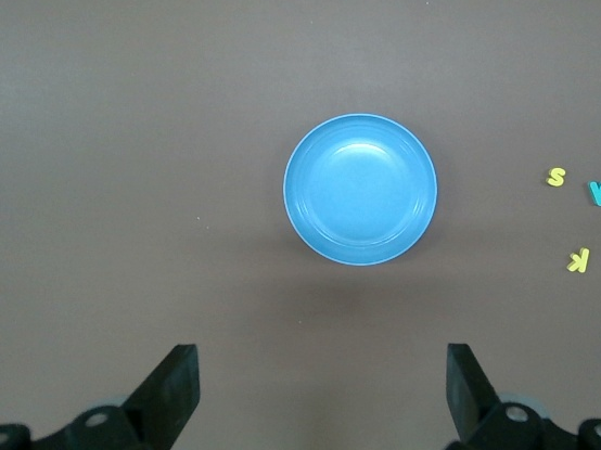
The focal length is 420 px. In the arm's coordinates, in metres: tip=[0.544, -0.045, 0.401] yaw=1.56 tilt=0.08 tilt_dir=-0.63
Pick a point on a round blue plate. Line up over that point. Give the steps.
Round blue plate: at (360, 176)
Spot straight below the gripper: (357, 194)
Gap right in the image ≈ 0.005 m
Gap up in the image ≈ 0.025 m
Image right, in the arm's axes = (cos(yaw), sin(yaw)) = (cos(1.56), sin(1.56)) = (0.011, 1.000)
Image up, in the arm's axes = (-sin(yaw), cos(yaw)) = (-1.000, 0.011)
Move = gap right · image right + gap up · image up = 0.005 · (0.011, 1.000) + 0.025 · (-1.000, 0.011) = (-0.025, 0.005) m
Target = tip + move = (0.544, -0.045) + (-0.025, 0.005) = (0.519, -0.040) m
Distance to move = √((-0.025)² + 0.005²) = 0.025 m
Lined up to begin with (within 0.02 m)? 0.025 ≥ 0.02, so no
